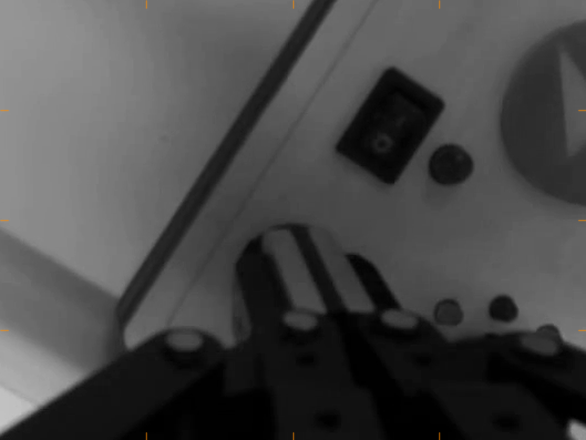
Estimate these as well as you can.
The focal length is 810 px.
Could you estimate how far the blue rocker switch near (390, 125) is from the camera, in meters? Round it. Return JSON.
{"result_m": 0.18}
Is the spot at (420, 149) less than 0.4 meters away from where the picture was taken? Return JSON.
{"result": true}
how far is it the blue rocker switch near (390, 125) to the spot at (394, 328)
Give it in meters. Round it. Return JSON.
{"result_m": 0.06}
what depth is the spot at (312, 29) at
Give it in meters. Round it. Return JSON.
{"result_m": 0.18}
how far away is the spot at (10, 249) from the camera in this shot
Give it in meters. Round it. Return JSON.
{"result_m": 0.19}
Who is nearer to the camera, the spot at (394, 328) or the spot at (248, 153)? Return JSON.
{"result": "spot at (394, 328)"}
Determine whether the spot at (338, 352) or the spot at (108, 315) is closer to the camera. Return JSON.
{"result": "spot at (338, 352)"}
